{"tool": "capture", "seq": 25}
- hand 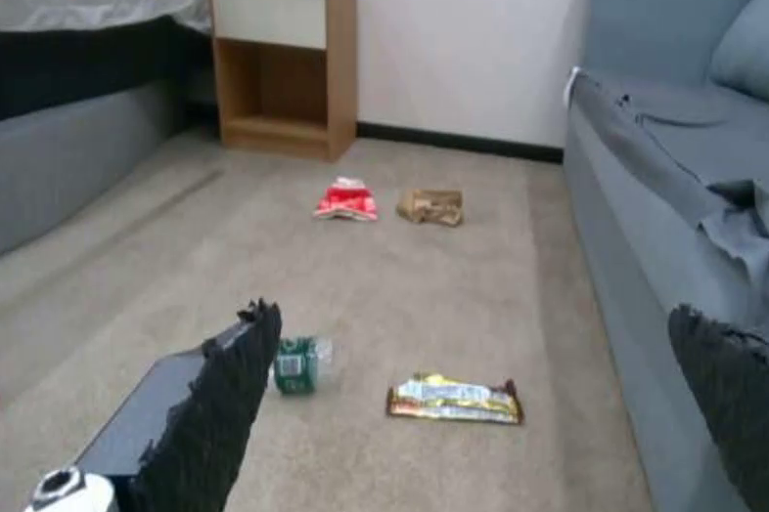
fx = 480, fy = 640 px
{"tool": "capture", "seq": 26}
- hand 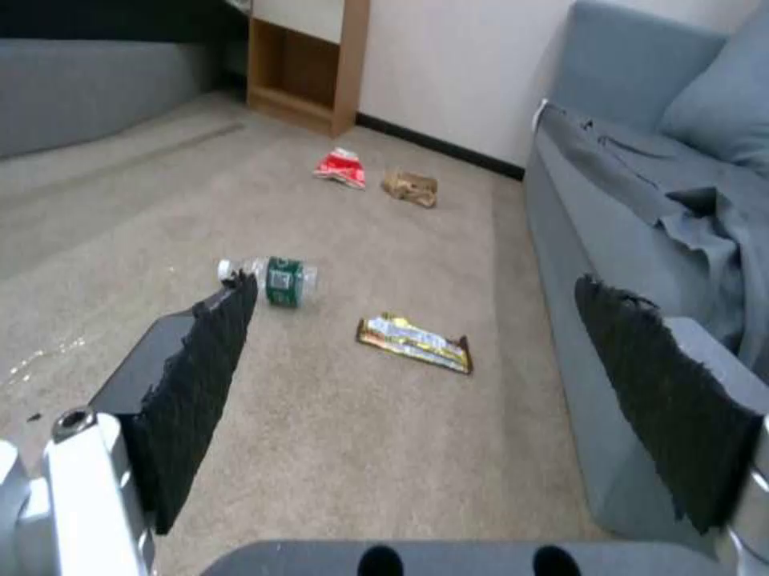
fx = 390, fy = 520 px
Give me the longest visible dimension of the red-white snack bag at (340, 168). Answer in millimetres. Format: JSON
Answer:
{"estimate_mm": 141}
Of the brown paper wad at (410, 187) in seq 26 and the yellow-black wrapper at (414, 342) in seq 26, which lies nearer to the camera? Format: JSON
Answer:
{"estimate": "yellow-black wrapper"}
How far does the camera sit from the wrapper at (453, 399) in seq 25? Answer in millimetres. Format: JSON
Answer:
{"estimate_mm": 760}
